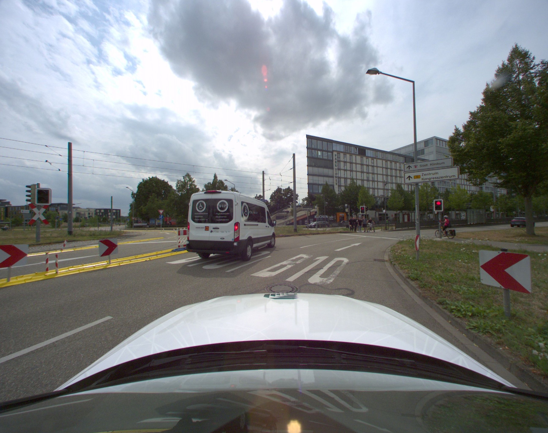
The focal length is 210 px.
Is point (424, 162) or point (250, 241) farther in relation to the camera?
point (424, 162)

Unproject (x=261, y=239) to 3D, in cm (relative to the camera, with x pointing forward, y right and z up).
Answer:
(929, -75, -110)

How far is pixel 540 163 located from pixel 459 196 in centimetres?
2697

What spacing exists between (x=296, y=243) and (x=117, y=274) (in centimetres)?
958

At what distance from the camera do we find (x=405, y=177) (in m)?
12.1

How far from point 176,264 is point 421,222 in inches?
1315

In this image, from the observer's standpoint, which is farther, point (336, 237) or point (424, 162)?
point (336, 237)

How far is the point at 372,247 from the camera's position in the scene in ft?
38.4

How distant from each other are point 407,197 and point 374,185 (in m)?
18.1

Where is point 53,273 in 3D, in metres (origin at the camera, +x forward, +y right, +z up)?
(5.53, -6.05, -1.55)

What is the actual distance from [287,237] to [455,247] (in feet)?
35.3

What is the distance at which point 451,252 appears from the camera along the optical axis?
351 inches

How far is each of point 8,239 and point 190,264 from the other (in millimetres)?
21013

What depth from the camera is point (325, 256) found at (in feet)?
28.5

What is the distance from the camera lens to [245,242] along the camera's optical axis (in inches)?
316

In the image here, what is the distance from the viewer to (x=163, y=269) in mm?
6435

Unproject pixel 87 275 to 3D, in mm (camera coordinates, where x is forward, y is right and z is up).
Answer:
(5774, -5348, -1681)

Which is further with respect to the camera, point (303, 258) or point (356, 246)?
point (356, 246)

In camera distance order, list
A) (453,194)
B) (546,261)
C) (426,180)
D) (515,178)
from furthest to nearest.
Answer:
(453,194), (515,178), (426,180), (546,261)

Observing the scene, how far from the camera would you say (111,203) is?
2307 cm

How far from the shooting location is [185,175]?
5052cm

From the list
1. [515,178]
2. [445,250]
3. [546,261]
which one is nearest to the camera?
[546,261]

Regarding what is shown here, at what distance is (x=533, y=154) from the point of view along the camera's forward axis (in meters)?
13.9
